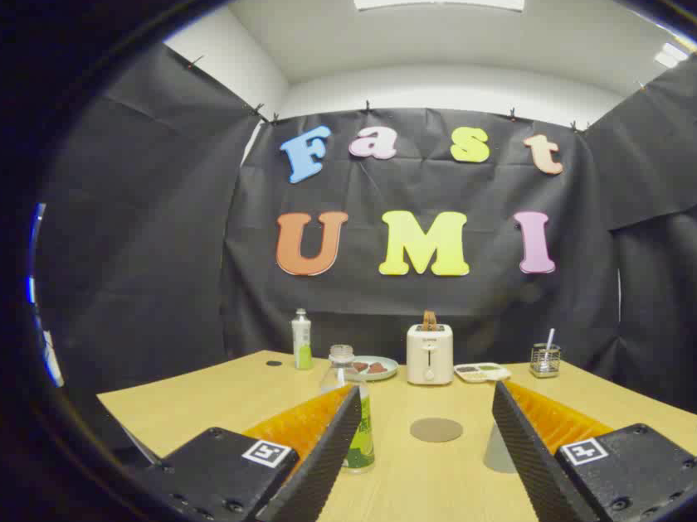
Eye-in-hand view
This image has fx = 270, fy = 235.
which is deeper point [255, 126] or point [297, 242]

Point [255, 126].

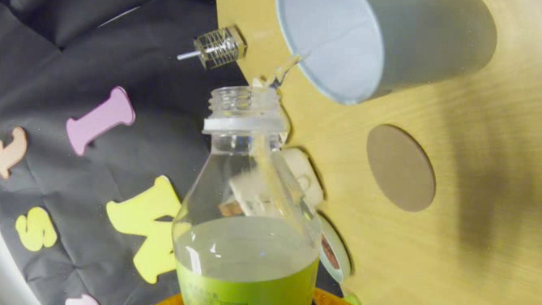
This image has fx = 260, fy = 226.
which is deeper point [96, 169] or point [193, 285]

Point [96, 169].

